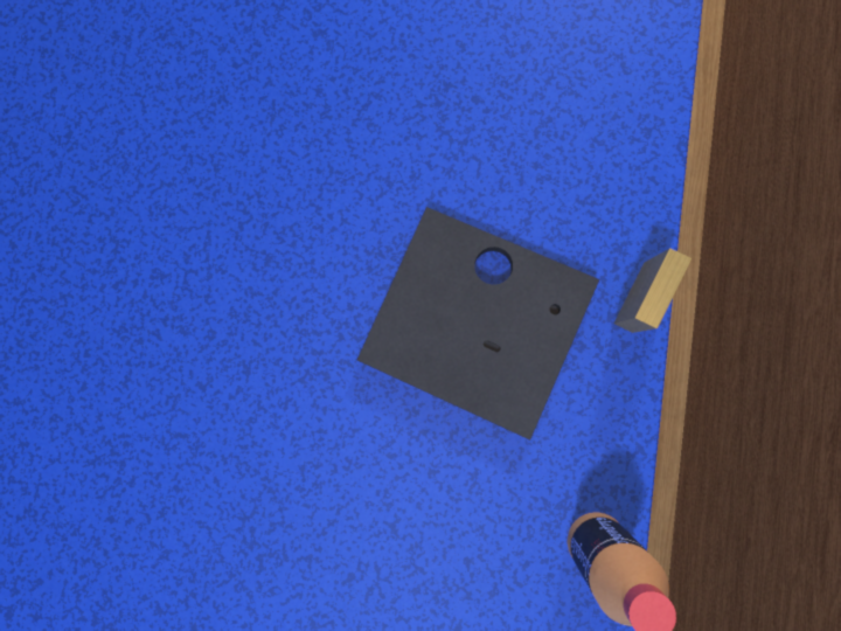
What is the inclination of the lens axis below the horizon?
83 degrees

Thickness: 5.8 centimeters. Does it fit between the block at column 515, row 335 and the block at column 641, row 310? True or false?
false

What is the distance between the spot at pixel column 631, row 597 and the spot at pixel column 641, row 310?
21.8 centimeters

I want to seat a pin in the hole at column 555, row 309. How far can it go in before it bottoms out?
1.2 centimeters

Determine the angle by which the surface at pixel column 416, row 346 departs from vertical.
90 degrees

